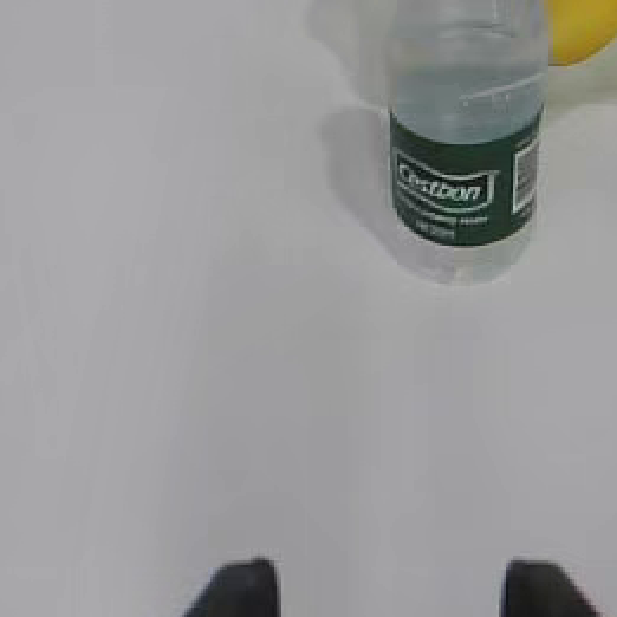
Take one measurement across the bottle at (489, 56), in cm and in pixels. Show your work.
Real size: about 5.6 cm
Edge pixels: (388, 56), (547, 56)
Size in pixels = 547 - 388 = 159 px
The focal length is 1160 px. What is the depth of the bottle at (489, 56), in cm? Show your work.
Depth = focal length * real size / size in pixels = 1160 * 5.6 / 159 = 40.9 cm
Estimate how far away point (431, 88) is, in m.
0.410
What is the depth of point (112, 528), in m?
0.407
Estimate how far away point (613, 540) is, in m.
0.395
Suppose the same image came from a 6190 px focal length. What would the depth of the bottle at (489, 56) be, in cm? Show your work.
Depth = focal length * real size / size in pixels = 6190 * 5.6 / 159 = 218.0 cm
